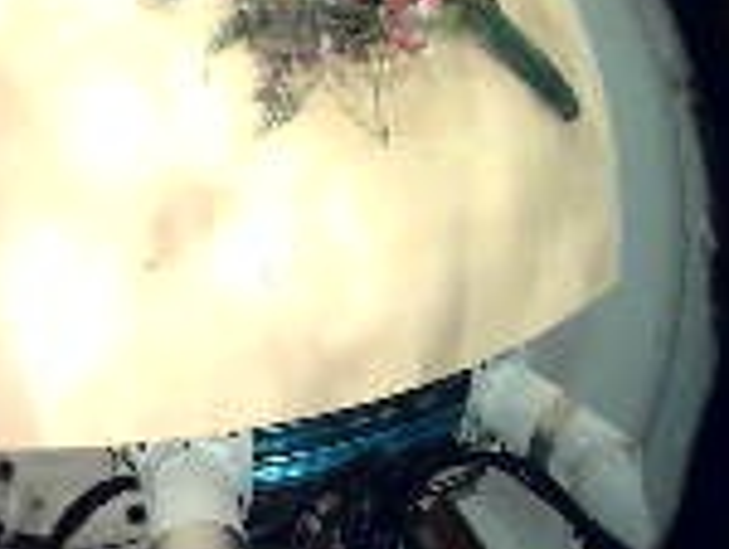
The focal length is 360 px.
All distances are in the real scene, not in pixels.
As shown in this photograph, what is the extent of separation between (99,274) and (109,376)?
0.101 m

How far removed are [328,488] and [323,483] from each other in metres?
0.015

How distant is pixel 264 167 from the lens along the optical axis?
0.312 metres

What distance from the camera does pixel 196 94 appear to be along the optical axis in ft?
0.887

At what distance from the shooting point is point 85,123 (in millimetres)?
222

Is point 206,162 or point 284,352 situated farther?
point 284,352

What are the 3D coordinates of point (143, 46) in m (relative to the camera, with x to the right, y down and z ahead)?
(-0.149, -0.195, 0.239)

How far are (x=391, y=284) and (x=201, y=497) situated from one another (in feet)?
0.887

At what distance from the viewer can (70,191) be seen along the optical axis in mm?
224

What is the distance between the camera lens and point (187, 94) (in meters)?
0.266

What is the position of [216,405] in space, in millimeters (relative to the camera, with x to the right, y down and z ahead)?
(-127, 128, 333)

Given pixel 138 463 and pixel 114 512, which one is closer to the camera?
pixel 138 463

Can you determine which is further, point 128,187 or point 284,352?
point 284,352

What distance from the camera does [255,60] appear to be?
294 mm

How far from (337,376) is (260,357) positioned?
88 mm

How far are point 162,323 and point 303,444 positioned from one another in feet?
0.871

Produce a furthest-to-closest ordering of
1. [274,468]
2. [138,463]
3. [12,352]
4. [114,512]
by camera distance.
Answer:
[114,512] → [274,468] → [138,463] → [12,352]

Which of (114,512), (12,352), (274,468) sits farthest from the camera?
(114,512)

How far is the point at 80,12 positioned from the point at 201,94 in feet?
0.429

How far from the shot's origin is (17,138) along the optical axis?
189 millimetres

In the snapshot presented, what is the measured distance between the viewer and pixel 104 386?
0.270 metres

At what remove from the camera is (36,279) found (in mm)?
218

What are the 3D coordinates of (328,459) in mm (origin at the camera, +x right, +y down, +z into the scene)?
(-24, 236, 494)
